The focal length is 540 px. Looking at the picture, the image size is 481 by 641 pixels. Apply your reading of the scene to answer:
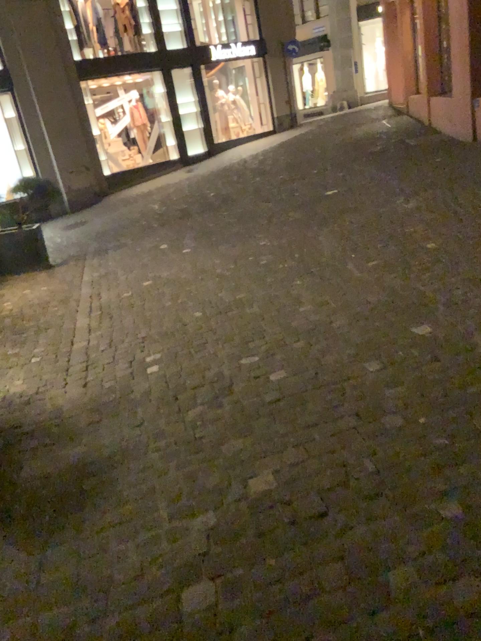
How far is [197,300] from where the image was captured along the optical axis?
438cm

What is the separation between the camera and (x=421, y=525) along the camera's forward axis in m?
1.64

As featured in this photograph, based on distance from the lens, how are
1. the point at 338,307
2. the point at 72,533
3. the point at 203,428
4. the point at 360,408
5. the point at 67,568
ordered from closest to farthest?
the point at 67,568, the point at 72,533, the point at 360,408, the point at 203,428, the point at 338,307

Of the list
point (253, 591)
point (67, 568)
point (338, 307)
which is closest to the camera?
point (253, 591)

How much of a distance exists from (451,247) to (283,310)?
1.41 metres

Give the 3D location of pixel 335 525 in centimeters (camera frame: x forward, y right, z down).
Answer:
(172, 31, 68)

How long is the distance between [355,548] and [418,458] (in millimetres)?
463

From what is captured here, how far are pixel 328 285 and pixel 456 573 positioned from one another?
2.65 meters

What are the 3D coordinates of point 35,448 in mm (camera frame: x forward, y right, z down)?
(2691, -1023, 675)

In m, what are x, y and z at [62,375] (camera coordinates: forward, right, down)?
(3.56, -1.17, 0.41)

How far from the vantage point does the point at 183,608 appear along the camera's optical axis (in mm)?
1565

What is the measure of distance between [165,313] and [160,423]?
5.76 feet

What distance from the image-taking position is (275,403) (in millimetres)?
2541

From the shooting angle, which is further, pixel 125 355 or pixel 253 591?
pixel 125 355

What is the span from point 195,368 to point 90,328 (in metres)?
1.61

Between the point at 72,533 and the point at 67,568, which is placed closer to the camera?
the point at 67,568

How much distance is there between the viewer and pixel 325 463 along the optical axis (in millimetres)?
2027

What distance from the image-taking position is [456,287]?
330 centimetres

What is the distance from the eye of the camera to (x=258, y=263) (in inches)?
194

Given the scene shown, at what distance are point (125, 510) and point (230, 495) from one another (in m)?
0.42

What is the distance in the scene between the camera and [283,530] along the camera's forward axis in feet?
5.76

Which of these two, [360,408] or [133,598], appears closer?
[133,598]

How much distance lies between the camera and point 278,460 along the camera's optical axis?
2.11 m
